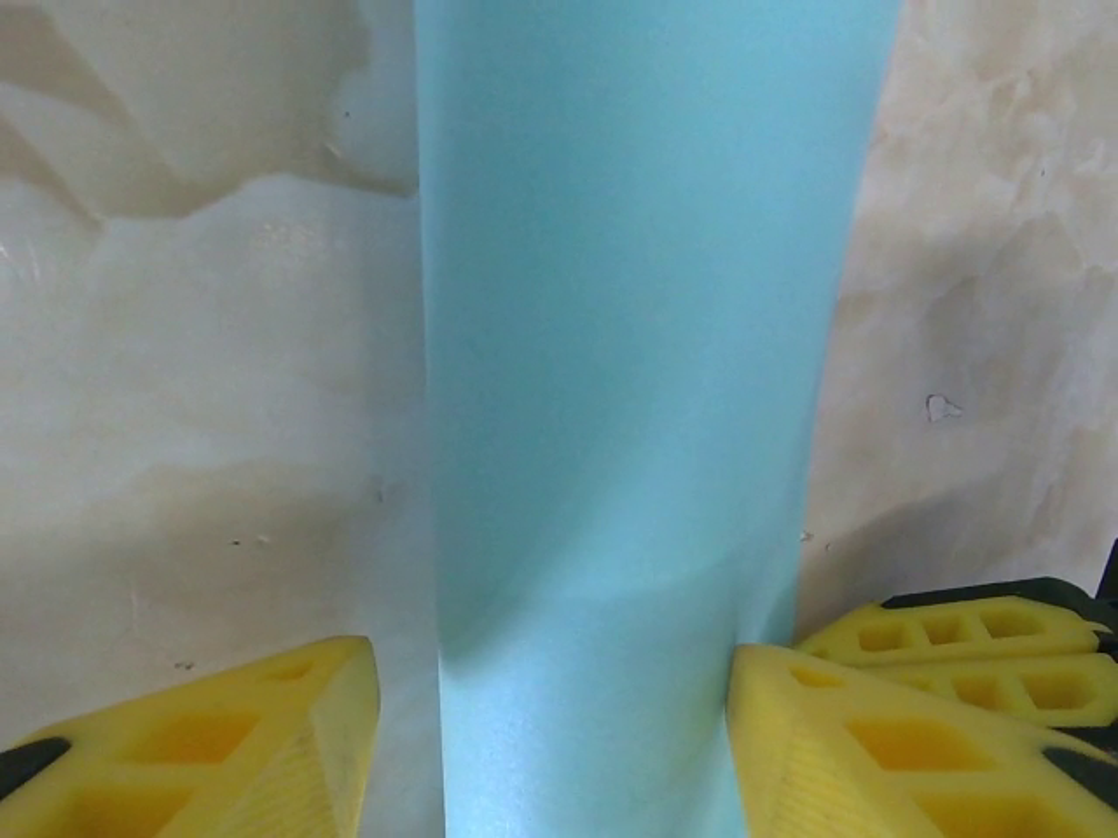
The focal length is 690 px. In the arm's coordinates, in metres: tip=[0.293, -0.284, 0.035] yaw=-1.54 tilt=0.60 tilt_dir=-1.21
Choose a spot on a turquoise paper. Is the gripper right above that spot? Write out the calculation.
Turquoise paper: at (641, 164)
Where the gripper would land: (497, 621)
Error right in the picture ~ 0.021 m
Error up in the picture ~ 0.067 m
Picture right, in the arm's axes = (cos(yaw), sin(yaw)) = (cos(-1.54), sin(-1.54)) = (0.031, -1.000)
Picture up, in the arm's axes = (-sin(yaw), cos(yaw)) = (1.000, 0.031)
Move = error right * picture right + error up * picture up = 0.021 * (0.031, -1.000) + 0.067 * (1.000, 0.031) = (0.068, -0.019) m
New position = tip + move = (0.293, -0.284) + (0.068, -0.019) = (0.361, -0.303) m
Length of the move = sqrt(0.068**2 + (-0.019)**2) = 0.071 m
Lined up (within 0.02 m)? 0.071 >= 0.02, so no
